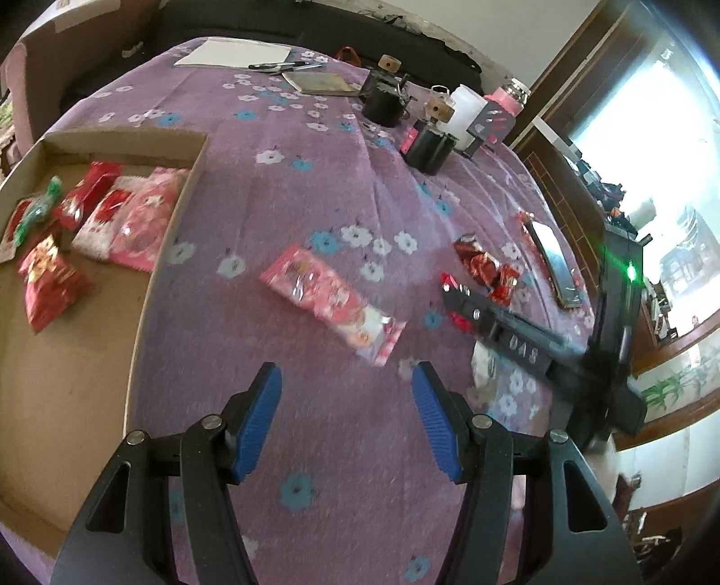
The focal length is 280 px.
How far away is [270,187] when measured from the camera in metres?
0.21

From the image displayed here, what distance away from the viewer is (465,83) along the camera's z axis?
3.499 feet

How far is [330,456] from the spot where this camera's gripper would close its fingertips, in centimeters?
6.0

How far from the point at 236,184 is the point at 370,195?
0.404 ft

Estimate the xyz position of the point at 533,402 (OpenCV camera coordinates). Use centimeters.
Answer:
(18.9, 10.8, 22.1)

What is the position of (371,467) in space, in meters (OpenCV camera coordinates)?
(0.015, 0.104, 0.145)

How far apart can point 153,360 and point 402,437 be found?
0.16 metres

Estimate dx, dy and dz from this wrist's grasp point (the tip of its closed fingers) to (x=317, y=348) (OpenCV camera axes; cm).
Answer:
(-1.8, -0.2, 3.9)

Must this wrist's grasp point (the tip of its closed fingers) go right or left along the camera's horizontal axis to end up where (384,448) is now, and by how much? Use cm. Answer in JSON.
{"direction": "right", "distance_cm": 2.4}

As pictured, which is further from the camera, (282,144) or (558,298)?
(558,298)

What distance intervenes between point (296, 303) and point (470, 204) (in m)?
0.28

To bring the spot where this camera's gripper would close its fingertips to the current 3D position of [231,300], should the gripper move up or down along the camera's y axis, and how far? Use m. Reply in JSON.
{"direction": "up", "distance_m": 0.032}

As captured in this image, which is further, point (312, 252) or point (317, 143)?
point (317, 143)

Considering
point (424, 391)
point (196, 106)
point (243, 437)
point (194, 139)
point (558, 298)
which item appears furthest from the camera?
point (558, 298)

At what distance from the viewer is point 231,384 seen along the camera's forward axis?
0.458 ft

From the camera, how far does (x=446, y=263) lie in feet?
0.83

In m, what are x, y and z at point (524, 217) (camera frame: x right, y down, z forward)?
(0.288, -0.126, 0.370)

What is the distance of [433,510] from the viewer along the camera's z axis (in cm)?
14.2

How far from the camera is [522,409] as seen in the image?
0.21 m

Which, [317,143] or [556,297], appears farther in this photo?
[556,297]

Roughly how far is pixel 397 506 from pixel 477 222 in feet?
1.02

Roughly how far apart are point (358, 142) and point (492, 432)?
311 millimetres

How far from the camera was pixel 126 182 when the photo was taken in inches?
5.90

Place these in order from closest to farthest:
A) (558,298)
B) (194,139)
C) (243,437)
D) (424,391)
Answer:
(243,437), (424,391), (194,139), (558,298)

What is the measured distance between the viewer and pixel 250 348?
0.15m

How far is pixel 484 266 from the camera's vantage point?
0.25 m

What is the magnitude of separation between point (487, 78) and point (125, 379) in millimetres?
1928
